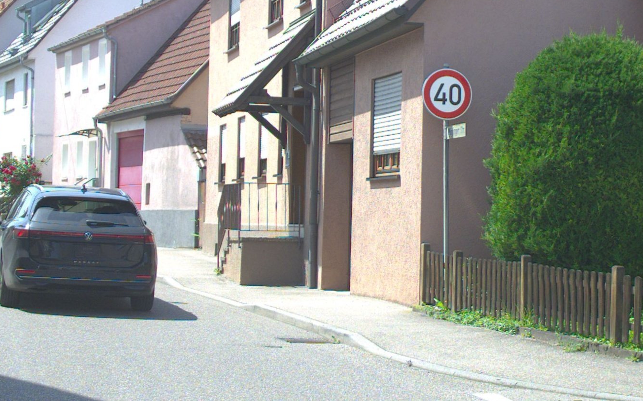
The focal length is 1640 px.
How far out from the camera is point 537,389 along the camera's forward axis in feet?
43.1

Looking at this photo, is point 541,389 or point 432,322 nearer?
point 541,389

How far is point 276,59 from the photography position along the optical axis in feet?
97.3

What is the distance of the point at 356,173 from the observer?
24350 mm

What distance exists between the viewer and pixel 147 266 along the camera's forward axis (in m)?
18.3

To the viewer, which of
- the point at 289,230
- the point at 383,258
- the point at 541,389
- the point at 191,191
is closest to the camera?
the point at 541,389

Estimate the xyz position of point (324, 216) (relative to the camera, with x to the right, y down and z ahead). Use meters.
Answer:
(0.05, 0.24, 24.85)

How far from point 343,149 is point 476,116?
543 cm

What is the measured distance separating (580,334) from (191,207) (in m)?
25.1

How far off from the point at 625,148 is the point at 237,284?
31.6ft

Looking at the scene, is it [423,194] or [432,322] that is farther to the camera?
[423,194]

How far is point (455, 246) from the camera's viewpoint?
19.5 meters

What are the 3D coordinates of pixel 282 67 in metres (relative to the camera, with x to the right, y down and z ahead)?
(-0.59, -2.00, 24.90)

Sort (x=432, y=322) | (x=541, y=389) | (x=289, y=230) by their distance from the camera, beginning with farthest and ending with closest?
(x=289, y=230)
(x=432, y=322)
(x=541, y=389)

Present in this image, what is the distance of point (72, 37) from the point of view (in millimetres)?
55883

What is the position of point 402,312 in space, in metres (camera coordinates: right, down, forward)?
(0.96, 1.33, 19.43)

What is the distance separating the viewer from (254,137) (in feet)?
106

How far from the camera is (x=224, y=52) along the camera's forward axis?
1618 inches

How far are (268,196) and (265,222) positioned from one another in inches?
19.2

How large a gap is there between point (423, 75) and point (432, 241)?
1992mm

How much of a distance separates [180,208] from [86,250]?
22510 millimetres

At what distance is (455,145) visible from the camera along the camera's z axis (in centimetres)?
1949
